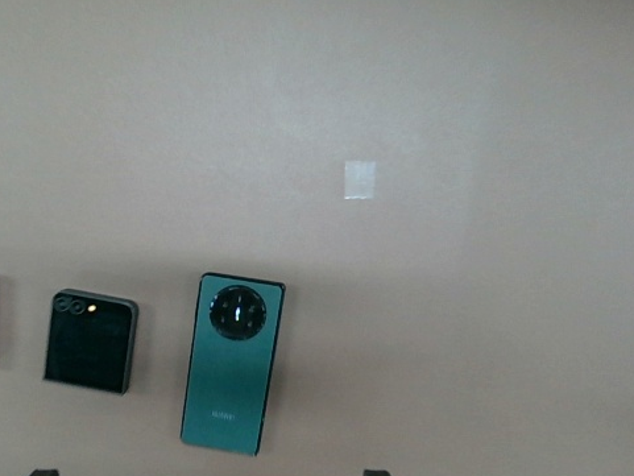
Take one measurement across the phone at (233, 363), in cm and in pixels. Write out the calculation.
Physical span ≈ 6.9 cm
Edges: (190, 357), (271, 369)
Apparent span = √((271 − 190)² + (369 − 357)²) = 82 px
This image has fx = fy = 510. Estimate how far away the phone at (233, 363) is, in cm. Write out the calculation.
Depth = focal length × physical span ÷ apparent span = 510 × 6.9 ÷ 82 = 42.9 cm
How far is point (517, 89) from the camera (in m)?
0.40
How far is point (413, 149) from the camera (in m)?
0.41
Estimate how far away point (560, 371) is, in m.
0.44
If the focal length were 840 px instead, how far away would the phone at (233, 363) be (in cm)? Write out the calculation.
Depth = focal length × physical span ÷ apparent span = 840 × 6.9 ÷ 82 = 70.7 cm
